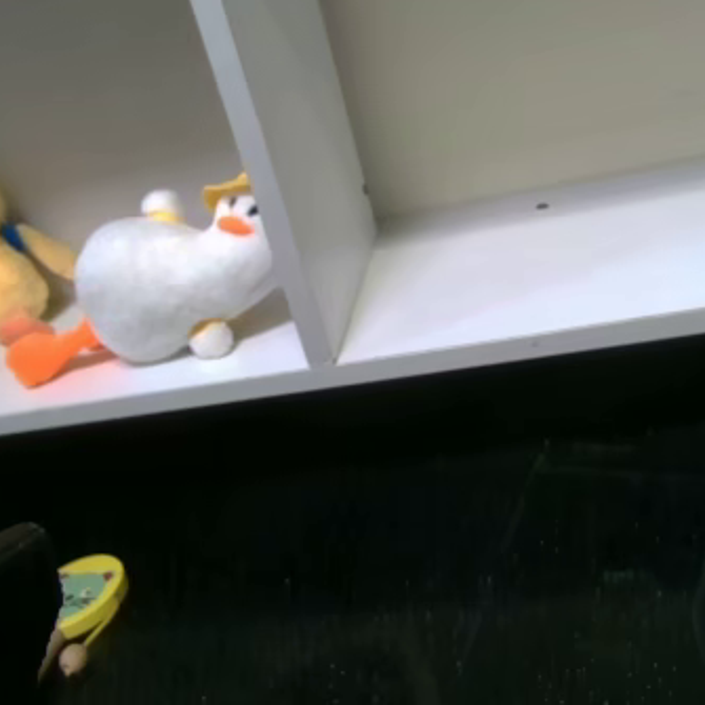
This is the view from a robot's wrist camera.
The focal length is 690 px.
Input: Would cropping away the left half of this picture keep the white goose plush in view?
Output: no
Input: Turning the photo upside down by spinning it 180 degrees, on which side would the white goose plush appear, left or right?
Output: right
